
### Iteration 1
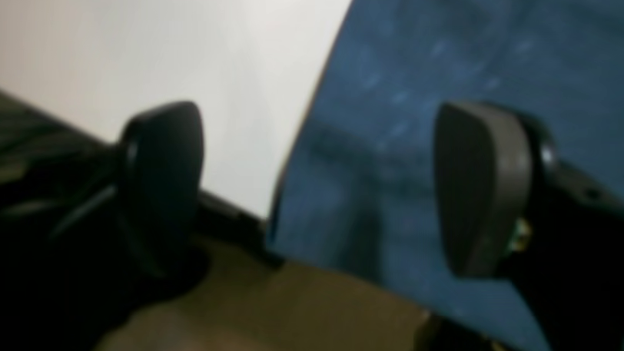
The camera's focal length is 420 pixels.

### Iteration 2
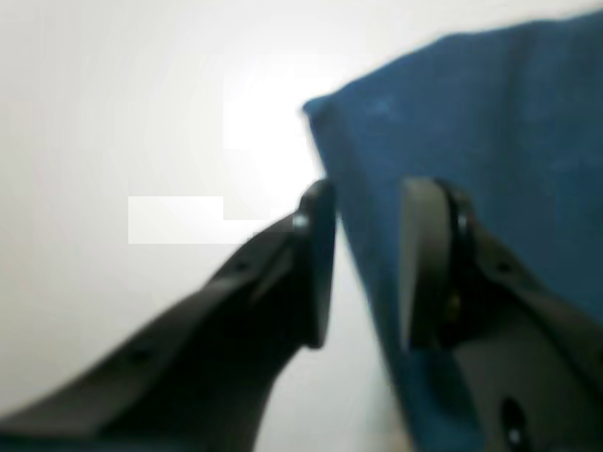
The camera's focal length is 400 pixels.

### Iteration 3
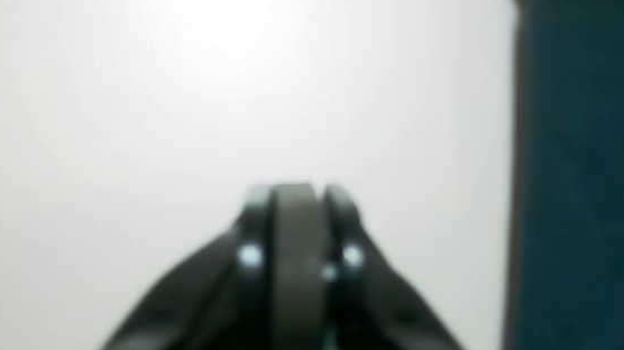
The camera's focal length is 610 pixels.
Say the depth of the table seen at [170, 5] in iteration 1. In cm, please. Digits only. 18.2

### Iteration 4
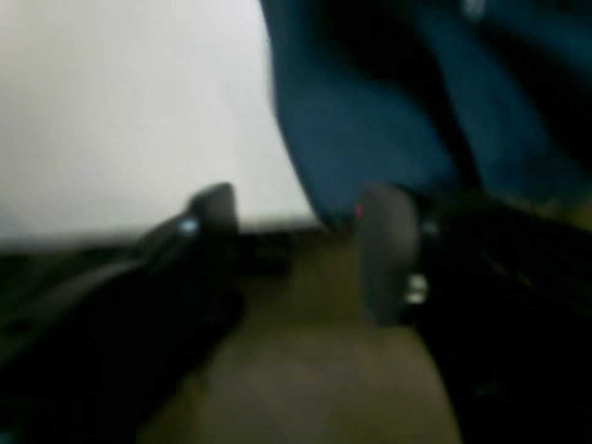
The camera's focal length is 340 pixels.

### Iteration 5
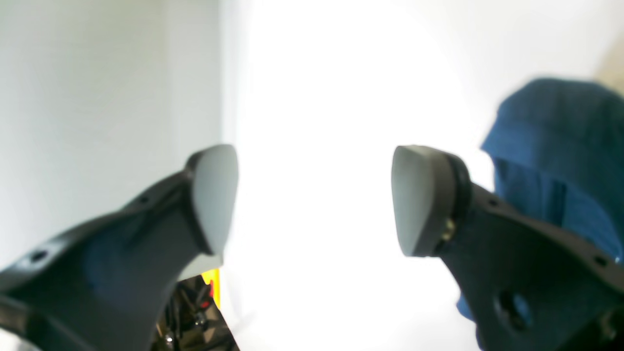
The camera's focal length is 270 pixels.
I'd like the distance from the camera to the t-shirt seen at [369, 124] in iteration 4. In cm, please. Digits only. 12.6
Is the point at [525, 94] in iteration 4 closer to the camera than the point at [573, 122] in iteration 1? yes
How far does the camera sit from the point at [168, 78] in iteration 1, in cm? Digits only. 18.5
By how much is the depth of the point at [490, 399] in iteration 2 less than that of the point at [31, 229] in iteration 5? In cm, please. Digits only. 35.0
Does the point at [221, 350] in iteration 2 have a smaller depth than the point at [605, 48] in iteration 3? yes
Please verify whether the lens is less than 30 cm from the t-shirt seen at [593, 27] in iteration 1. yes
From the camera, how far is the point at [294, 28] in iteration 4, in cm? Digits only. 13.0
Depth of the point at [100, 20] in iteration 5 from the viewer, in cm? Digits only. 39.8
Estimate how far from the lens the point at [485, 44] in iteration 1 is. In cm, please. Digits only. 16.6
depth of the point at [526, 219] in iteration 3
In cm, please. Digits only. 13.9
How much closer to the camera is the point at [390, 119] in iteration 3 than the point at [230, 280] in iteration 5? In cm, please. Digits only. 55.0
